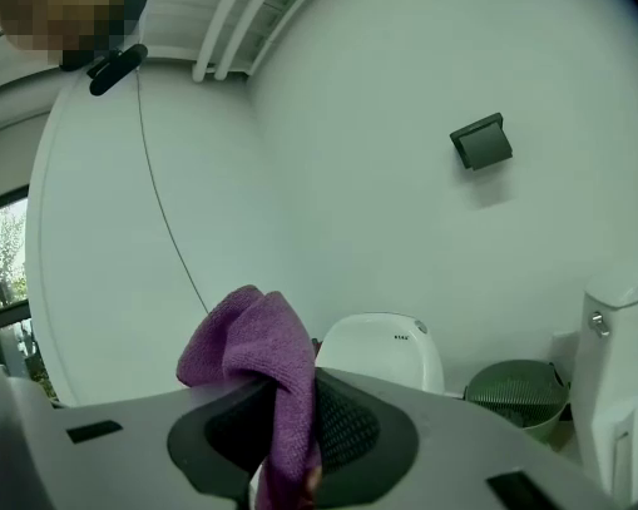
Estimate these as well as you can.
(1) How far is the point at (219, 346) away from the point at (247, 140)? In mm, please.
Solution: 1565 mm
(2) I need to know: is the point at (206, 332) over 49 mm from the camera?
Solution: yep
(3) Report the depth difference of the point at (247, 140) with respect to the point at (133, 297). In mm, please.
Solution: 647 mm
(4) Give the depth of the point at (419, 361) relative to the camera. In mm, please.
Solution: 445 mm
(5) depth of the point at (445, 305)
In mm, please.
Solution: 698 mm
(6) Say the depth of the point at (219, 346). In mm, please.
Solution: 98 mm
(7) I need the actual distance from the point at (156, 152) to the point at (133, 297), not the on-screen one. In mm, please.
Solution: 852 mm
